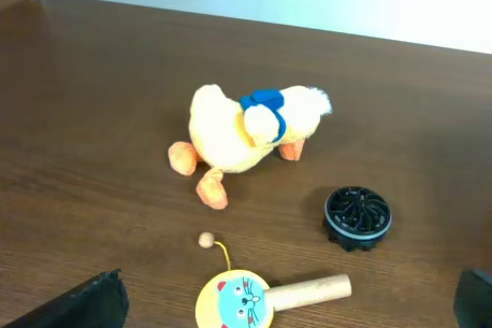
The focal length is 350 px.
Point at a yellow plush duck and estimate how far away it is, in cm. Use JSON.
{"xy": [239, 130], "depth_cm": 28.0}
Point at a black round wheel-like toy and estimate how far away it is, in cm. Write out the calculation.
Location: (358, 219)
Edge pixels: (327, 201), (384, 236)
Apparent span = sqrt((384 - 327)^2 + (236 - 201)^2) = 67 px
Physical span: about 5.0 cm
Distance from the camera = focal length * physical span / apparent span = 350 * 5.0 / 67 = 26.1 cm
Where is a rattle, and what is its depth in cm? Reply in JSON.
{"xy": [239, 302], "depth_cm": 22.1}
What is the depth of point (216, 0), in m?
0.58
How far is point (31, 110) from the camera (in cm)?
36.8
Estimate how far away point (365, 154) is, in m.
0.36
